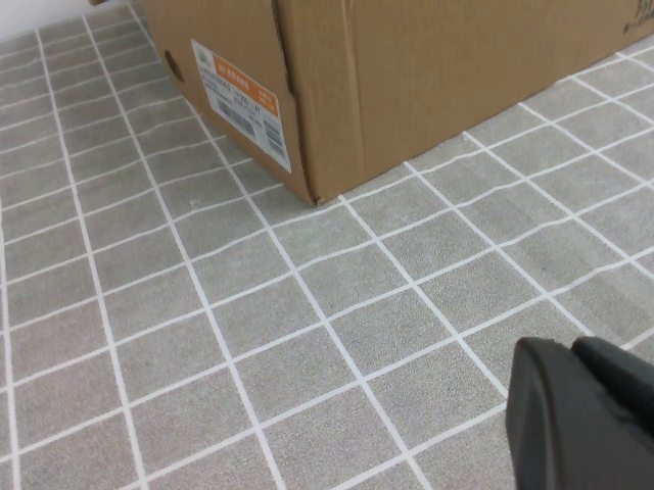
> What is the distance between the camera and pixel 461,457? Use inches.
9.3 inches
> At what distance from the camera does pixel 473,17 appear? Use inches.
13.3 inches
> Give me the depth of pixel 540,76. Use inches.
16.0 inches
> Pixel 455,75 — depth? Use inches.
14.0 inches
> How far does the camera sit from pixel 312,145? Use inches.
12.9 inches
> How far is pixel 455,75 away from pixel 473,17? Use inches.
1.3 inches
